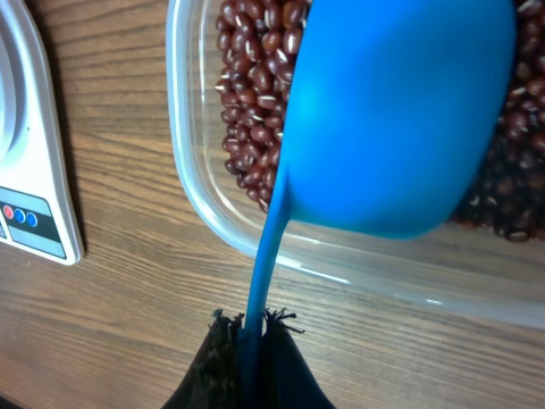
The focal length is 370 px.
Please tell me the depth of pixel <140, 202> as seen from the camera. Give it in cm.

Approximately 25.1 centimetres.

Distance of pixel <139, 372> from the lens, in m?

Approximately 0.321 metres.

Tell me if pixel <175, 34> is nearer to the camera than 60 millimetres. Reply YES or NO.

NO.

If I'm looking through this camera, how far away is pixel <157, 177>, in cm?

Approximately 23.8 centimetres.

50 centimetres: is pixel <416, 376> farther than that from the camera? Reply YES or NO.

NO.

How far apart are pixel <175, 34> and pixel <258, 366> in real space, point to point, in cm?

Approximately 10.3 centimetres.

